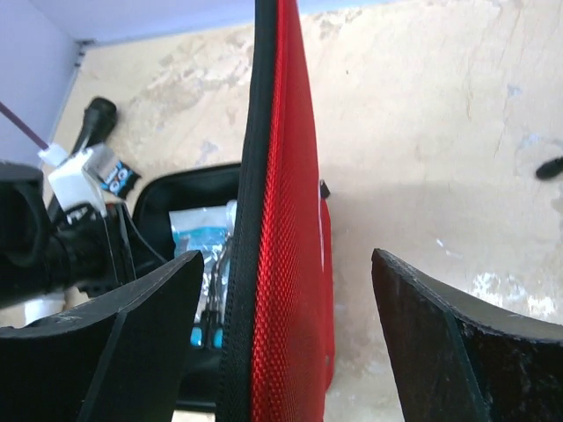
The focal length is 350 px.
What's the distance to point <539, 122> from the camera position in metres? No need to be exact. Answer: About 0.40 meters
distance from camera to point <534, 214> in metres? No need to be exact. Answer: About 0.37 meters
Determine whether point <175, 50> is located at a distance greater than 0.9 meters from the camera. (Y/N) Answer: N
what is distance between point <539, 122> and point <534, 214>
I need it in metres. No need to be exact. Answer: About 0.11 meters
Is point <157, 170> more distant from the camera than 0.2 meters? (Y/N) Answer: Y
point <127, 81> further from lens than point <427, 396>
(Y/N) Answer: Y
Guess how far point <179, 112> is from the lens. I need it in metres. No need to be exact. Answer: About 0.57 meters
